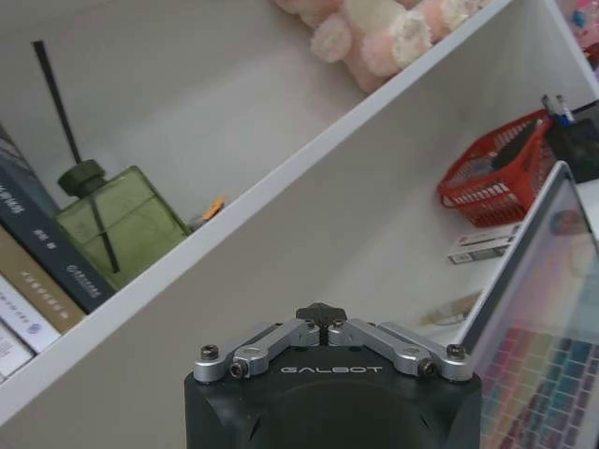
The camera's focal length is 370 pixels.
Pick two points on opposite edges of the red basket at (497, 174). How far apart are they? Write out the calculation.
True size ≈ 26.5 cm
Edge pixels: (469, 220), (538, 111)
Size in the image = sqrt((538 - 469)^2 + (220 - 111)^2) = 129 px
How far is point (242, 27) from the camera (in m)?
0.60
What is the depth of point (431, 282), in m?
0.69
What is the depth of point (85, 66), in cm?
47.7
